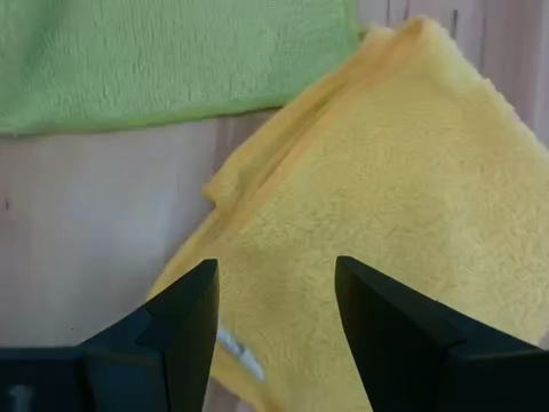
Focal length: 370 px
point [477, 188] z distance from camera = 18.3 cm
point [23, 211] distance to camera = 15.1 cm
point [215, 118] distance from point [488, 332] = 13.9 cm
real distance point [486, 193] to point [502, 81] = 6.5 cm
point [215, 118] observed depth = 17.2 cm
